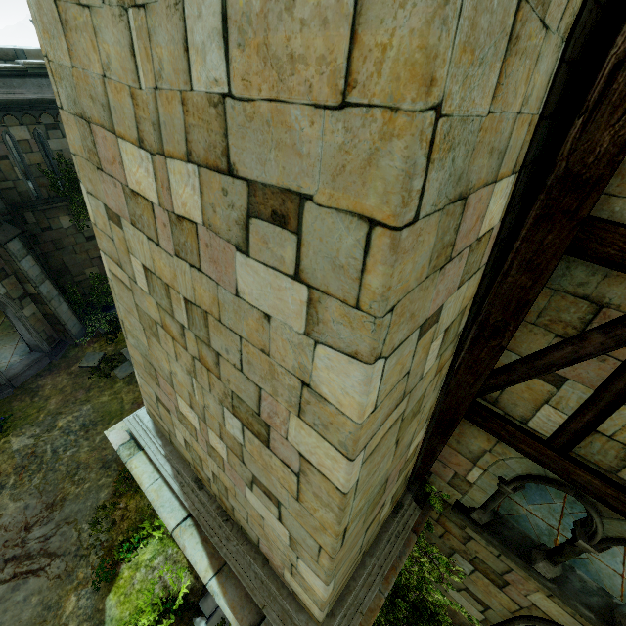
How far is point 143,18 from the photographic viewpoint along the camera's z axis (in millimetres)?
1636

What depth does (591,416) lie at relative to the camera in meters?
3.12

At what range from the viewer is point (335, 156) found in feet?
3.96

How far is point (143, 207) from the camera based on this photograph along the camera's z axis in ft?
8.30

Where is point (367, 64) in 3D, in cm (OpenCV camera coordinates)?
(17, -80, 100)

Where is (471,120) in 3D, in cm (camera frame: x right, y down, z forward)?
(64, -78, 127)

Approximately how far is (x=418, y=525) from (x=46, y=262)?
17.5 metres

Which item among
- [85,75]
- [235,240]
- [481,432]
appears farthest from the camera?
[481,432]

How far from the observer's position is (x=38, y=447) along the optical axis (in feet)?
36.0

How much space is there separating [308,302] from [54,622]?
11440mm

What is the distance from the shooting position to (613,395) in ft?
9.52

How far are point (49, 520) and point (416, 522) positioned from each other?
10.8 metres

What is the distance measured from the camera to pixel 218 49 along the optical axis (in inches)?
54.5

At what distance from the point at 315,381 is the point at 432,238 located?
3.37 ft

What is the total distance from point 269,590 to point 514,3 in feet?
19.0

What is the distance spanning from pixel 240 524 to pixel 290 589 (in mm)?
1020

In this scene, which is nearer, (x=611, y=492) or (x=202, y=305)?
(x=202, y=305)

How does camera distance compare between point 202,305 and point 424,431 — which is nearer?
point 202,305

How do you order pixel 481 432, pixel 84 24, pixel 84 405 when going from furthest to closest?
1. pixel 84 405
2. pixel 481 432
3. pixel 84 24

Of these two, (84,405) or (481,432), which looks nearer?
(481,432)

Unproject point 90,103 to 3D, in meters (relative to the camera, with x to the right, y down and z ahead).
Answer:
(-1.73, -1.63, 2.43)

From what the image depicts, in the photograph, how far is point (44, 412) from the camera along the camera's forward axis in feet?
39.9

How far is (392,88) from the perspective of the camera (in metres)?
0.98
